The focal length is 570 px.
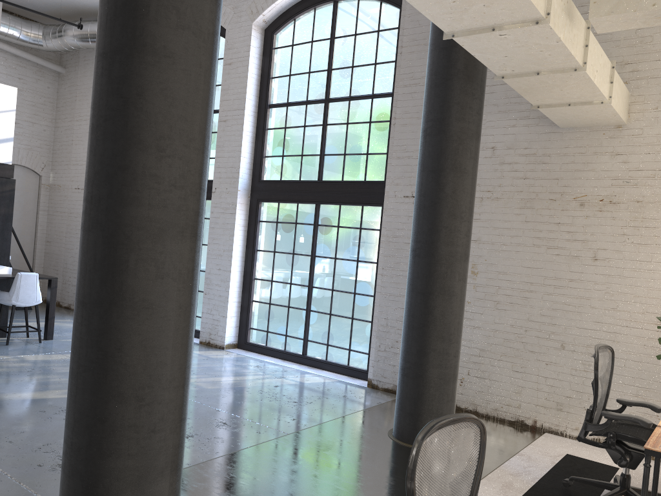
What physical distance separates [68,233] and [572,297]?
9.19 metres

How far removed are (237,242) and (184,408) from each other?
588 cm

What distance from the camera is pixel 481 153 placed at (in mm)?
6127

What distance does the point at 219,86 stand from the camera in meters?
9.08

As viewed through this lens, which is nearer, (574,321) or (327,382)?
(574,321)

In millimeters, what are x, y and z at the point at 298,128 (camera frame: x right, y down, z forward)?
(-451, -1806, 8077)

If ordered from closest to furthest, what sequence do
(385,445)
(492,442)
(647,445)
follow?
(647,445) → (385,445) → (492,442)

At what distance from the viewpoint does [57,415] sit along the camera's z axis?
487cm

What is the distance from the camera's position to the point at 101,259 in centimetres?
237

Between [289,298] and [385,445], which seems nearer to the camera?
[385,445]

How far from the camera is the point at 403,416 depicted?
498 centimetres

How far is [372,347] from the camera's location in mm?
6842

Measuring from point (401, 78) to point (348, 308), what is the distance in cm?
292

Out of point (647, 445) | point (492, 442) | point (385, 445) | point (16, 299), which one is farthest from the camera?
point (16, 299)

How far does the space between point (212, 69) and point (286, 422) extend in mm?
3576

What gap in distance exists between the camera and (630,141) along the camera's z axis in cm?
528

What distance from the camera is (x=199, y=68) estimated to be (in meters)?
2.47

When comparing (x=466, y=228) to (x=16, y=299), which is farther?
(x=16, y=299)

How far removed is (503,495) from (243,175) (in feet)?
18.8

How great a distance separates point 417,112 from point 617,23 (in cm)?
332

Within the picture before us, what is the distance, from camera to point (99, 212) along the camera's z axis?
2.38m

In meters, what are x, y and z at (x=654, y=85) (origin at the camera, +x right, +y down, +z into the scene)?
(2.94, -1.55, 5.18)

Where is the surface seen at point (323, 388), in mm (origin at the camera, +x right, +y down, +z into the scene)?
(-86, 1516, 6597)
